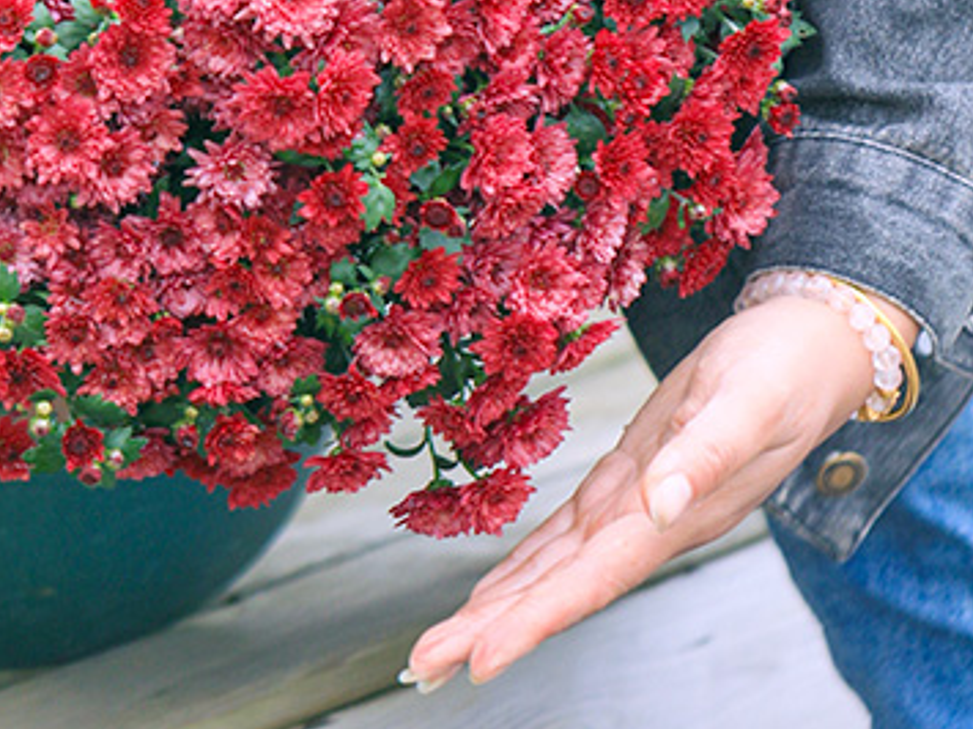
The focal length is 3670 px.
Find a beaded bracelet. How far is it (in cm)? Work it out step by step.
Pixel: (861, 322)
Edges: (774, 267), (916, 401)
Span in the image = sqrt((916 - 774)**2 + (401 - 267)**2) = 195 px
Actual span ~ 6.5 cm
Distance = focal length * actual span / span in the image = 3670 * 6.5 / 195 = 122.3 cm
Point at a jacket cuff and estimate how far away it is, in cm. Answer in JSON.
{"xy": [894, 237], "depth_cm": 122.5}
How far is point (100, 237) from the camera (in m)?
1.116
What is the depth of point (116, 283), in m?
1.114
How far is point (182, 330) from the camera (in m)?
1.127
